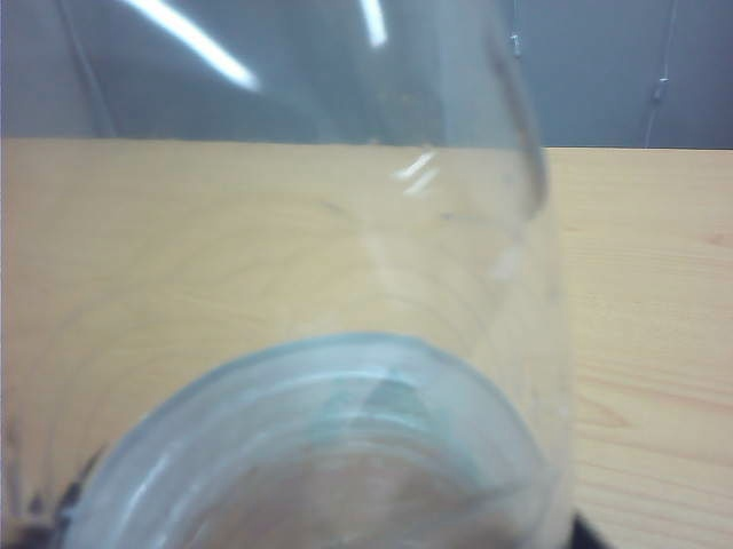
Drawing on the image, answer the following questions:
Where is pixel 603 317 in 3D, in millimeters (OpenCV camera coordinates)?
(131, 25, 298)

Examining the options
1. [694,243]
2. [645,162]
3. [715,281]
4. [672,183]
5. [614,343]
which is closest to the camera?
[614,343]

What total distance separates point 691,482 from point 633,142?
1.592 metres

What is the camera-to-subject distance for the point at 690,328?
0.281 meters

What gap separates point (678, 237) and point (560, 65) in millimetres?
1375

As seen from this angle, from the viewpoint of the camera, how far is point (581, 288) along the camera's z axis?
32.5 cm

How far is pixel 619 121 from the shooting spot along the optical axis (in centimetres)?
156.1

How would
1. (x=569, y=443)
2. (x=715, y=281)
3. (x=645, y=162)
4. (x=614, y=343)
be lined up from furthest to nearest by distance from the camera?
1. (x=645, y=162)
2. (x=715, y=281)
3. (x=614, y=343)
4. (x=569, y=443)

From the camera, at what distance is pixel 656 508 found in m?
0.196

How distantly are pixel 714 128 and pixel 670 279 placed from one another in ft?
4.722

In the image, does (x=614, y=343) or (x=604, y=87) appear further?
(x=604, y=87)

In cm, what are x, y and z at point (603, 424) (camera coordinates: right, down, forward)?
(10.2, 6.8, 23.2)

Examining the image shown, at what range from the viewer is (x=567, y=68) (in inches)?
61.14

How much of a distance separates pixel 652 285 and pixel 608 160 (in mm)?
225

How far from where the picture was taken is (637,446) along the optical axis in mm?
221

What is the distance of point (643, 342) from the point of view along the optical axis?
27.6 cm

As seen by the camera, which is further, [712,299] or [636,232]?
[636,232]

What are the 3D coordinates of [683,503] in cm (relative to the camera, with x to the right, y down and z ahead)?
(11.6, 8.7, 19.6)

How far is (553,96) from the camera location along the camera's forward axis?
63.11 inches

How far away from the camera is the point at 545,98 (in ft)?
5.301

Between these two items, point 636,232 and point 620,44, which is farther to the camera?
point 620,44

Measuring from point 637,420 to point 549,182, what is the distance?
0.286m

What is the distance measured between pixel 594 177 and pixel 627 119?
126.6 centimetres
